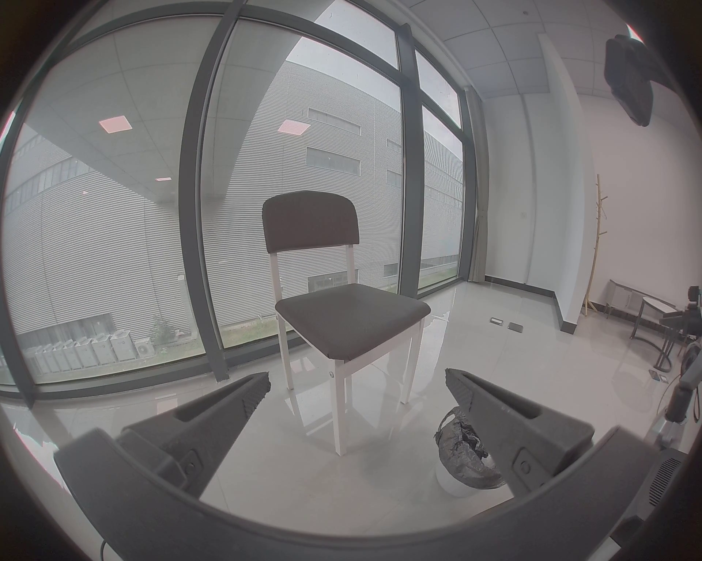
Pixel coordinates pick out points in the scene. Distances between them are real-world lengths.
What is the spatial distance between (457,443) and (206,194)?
1.230 metres

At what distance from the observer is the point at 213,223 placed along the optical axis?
0.739m

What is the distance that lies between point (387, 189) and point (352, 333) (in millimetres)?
1317

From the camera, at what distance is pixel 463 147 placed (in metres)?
2.117

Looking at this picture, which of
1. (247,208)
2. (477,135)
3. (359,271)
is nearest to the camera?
(247,208)

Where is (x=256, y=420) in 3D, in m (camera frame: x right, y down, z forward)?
(-0.360, 0.526, 0.573)

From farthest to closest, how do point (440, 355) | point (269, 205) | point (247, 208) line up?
point (440, 355), point (247, 208), point (269, 205)

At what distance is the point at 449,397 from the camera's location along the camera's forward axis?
2.272 ft

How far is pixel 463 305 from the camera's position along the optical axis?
5.490 feet

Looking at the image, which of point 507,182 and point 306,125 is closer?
point 306,125

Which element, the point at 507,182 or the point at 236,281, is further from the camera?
the point at 507,182

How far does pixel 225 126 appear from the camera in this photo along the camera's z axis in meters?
0.638

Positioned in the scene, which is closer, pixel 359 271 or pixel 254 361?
pixel 254 361

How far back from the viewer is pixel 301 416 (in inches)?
24.25

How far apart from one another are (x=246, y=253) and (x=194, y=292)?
32.8 centimetres

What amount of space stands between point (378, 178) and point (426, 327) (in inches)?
45.61

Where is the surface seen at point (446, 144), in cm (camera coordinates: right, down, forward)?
(115.2, -166.3, 182.7)

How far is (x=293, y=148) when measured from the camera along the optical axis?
88.1cm

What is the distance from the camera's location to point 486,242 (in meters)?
2.308

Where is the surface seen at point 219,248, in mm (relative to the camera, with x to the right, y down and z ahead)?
(-624, -159, 780)

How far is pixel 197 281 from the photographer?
2.009ft

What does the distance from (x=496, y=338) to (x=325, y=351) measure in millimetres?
1335

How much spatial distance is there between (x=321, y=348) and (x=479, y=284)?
9.212ft
